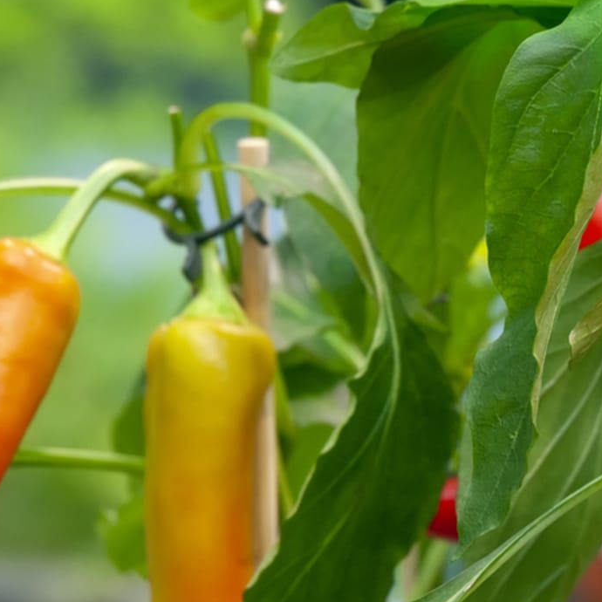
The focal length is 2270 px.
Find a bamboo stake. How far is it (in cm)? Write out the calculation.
Location: (260, 318)
Endpoints: (249, 137), (266, 556)
Size in the image = √((266 − 249)² + (556 − 137)²) = 419 px
Physical size ≈ 9.5 cm
Depth = focal length × physical size / size in the image = 2270 × 9.5 / 419 = 51.5 cm
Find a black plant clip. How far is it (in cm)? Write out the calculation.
Location: (213, 235)
Endpoints: (182, 257), (266, 209)
Size in the image = √((266 − 182)² + (257 − 209)²) = 97 px
Physical size ≈ 2.2 cm
Depth = focal length × physical size / size in the image = 2270 × 2.2 / 97 = 51.5 cm
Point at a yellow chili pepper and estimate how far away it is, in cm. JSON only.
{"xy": [201, 472], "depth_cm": 49.0}
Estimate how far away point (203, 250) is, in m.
0.51
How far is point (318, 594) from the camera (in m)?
0.47
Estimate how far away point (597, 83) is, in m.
0.40
